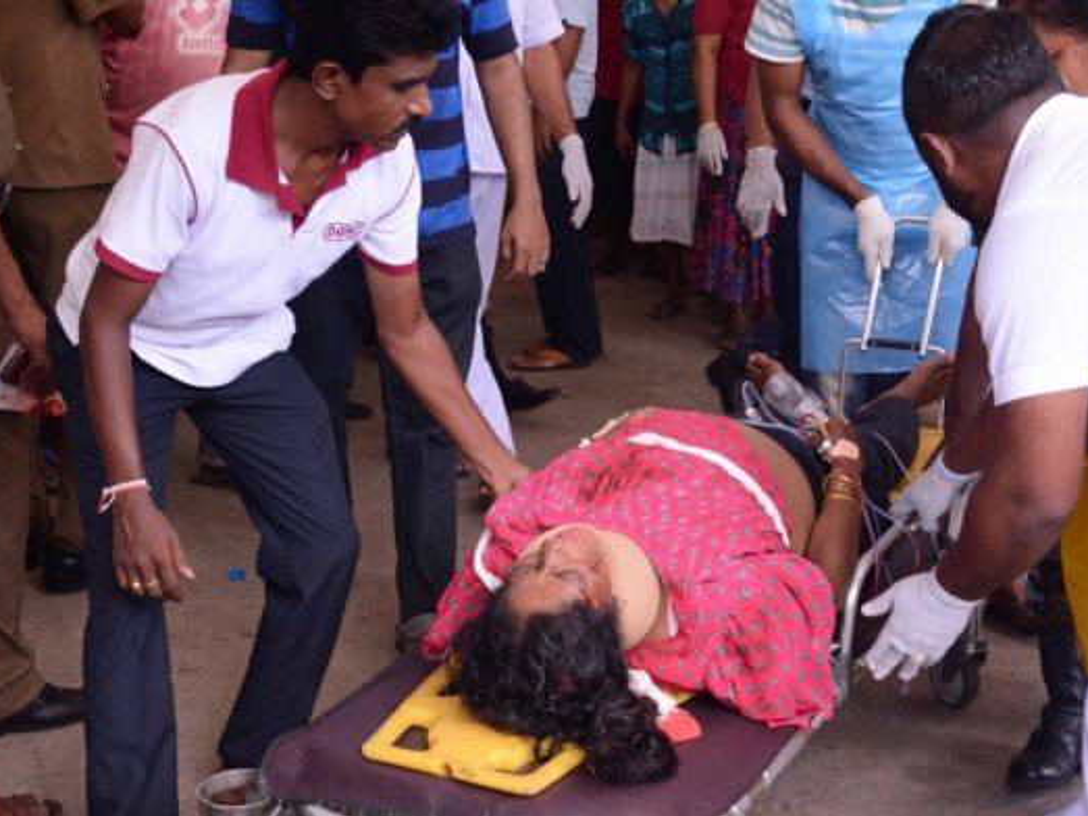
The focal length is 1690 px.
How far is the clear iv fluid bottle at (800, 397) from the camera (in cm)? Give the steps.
Opposite edges: (767, 380), (823, 427)
True size ≈ 14.3 cm
Apparent size = √((823 - 767)² + (427 - 380)²) = 73 px
Distance = focal length × true size / apparent size = 1690 × 14.3 / 73 = 331.1 cm
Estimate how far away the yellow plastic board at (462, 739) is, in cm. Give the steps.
Opposite edges: (398, 705), (542, 793)
True size ≈ 22.6 cm
Apparent size = √((542 - 398)² + (793 - 705)²) = 169 px
Distance = focal length × true size / apparent size = 1690 × 22.6 / 169 = 226.0 cm
